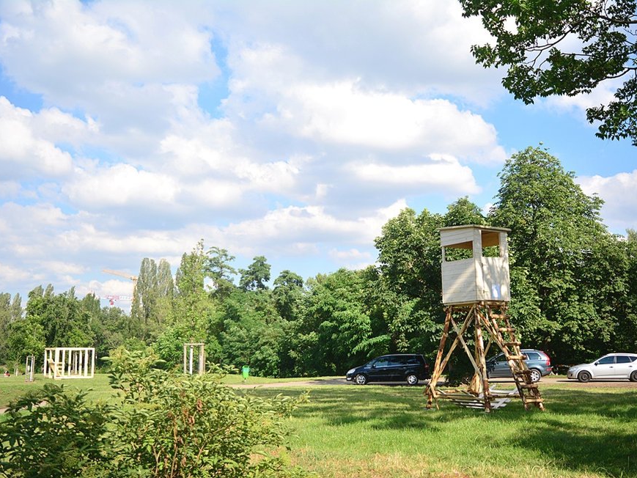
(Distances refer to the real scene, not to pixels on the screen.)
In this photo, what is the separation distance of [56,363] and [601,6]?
35.1 meters

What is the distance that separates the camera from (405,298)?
29.0 meters

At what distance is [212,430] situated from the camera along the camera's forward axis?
142 inches

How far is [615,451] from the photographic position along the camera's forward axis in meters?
9.43

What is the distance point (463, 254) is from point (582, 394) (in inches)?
367

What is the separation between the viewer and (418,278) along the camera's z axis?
2810 cm

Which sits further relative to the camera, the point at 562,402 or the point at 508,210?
the point at 508,210

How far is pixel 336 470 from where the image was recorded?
27.5 ft

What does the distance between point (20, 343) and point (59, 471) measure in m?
36.0

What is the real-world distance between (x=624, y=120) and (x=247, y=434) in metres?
11.0

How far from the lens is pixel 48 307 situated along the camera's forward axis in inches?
1929

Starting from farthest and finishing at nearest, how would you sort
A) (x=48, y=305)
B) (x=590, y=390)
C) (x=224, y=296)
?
(x=224, y=296) > (x=48, y=305) > (x=590, y=390)

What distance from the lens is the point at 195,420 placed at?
3.60 meters

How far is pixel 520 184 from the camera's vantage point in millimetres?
33986

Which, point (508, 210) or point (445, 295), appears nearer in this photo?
point (445, 295)

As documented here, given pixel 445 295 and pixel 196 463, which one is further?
pixel 445 295

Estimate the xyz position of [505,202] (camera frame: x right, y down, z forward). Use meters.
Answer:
(11.28, -2.19, 34.16)

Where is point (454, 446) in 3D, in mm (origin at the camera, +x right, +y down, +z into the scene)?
(2446, 3747, 10230)

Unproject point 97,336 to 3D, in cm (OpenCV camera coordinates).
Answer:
(-2615, 1153, 6837)

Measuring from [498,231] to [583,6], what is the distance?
723 cm

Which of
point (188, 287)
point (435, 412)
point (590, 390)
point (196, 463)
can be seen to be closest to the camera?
point (196, 463)

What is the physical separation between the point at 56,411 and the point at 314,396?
19.5 m

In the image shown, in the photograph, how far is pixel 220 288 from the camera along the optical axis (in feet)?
212
